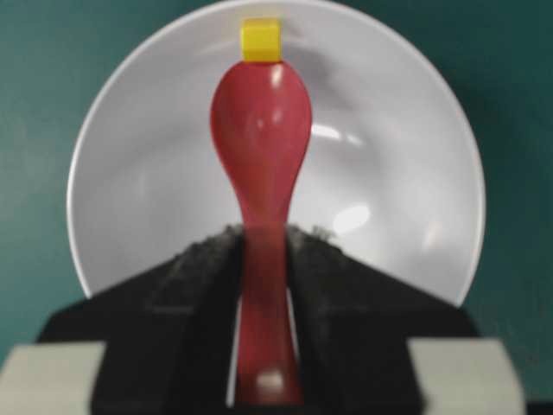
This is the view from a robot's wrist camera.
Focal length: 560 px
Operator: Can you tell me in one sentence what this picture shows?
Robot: A dark gripper holds a red spoon over a white bowl on a dark green surface, with a small yellow block at the spoon's tip.
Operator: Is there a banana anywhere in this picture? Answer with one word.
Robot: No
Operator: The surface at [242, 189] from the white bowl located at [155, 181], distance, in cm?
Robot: Approx. 7.9 centimeters.
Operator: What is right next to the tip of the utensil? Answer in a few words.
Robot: a small yellow block
